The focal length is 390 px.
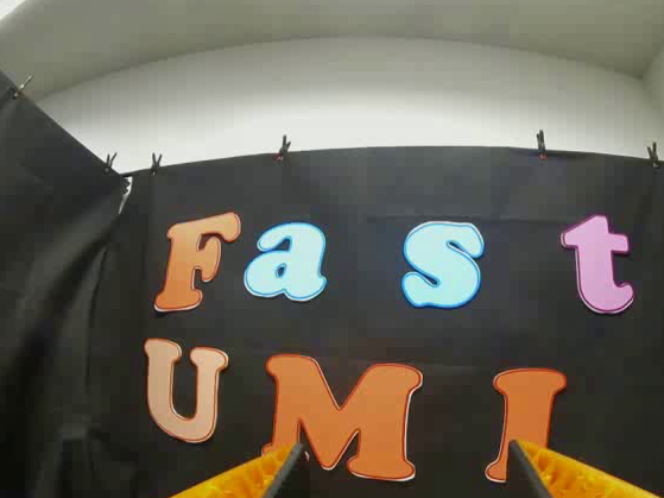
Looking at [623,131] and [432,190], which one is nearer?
[432,190]

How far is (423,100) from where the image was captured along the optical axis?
1.934 metres

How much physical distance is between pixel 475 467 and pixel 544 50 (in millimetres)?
2801

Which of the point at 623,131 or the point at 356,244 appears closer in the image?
the point at 356,244

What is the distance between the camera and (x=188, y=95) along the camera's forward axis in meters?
2.256

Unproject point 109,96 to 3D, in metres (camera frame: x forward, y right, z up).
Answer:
(2.495, -1.820, 1.400)

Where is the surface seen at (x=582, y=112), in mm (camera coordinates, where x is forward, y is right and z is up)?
(1776, 1372, 958)

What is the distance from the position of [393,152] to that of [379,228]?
0.313m

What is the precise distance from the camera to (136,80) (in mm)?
2521

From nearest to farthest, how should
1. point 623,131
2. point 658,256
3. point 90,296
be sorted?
point 658,256 < point 90,296 < point 623,131

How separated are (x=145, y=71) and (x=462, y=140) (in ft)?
8.255

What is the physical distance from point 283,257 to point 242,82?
173.0cm

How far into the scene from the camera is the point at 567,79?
193.6 centimetres

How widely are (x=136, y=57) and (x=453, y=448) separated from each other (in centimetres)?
352.8

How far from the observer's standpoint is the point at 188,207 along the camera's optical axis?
1340 mm

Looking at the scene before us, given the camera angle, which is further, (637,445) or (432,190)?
(432,190)

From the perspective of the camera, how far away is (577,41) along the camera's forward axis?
6.202ft

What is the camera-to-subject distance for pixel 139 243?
1336 millimetres

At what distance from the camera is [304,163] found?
4.118ft

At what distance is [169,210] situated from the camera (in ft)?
4.492

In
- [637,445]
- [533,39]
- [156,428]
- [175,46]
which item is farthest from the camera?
[175,46]

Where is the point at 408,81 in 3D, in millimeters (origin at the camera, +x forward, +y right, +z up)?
(2025, 386, 1115)

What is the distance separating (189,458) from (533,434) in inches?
35.91
